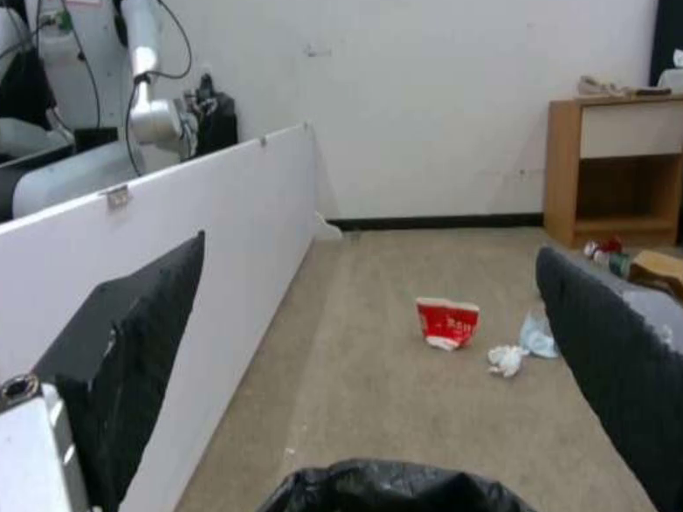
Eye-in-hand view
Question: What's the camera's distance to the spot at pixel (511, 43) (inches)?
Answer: 74.3 inches from the camera.

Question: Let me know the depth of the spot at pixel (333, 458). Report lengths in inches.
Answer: I'd estimate 31.9 inches.

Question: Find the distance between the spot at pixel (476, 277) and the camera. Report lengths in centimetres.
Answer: Close to 151.9 centimetres.

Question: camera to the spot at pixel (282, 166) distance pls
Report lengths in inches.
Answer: Close to 57.4 inches.

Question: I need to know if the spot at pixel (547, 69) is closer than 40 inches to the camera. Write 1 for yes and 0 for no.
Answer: 0

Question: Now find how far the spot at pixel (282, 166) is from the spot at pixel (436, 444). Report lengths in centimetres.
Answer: Around 89.7 centimetres, point to point.

